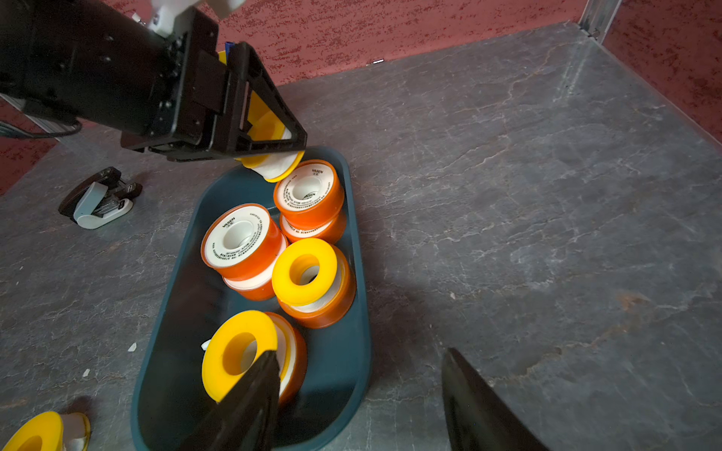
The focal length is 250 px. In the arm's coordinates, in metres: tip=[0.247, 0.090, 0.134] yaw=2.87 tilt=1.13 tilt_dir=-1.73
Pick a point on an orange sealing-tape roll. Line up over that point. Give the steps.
Orange sealing-tape roll: at (312, 207)
Where the gripper would land: (393, 397)
Error right in the image ≈ -0.061 m
Error up in the image ≈ 0.140 m
Image right, in the arm's axes = (cos(yaw), sin(yaw)) = (cos(2.87), sin(2.87)) = (-0.963, 0.268)
Image up, in the arm's axes = (-sin(yaw), cos(yaw)) = (-0.268, -0.963)
Move = error right × image right + error up × image up = -0.061 × (-0.963, 0.268) + 0.140 × (-0.268, -0.963) = (0.021, -0.151) m
Target = tip + move = (0.247, 0.090) + (0.021, -0.151) = (0.268, -0.061) m
Distance to move = √(0.021² + (-0.151)²) = 0.152 m
Lined up before moving (within 0.02 m)? 0.152 ≥ 0.02, so no
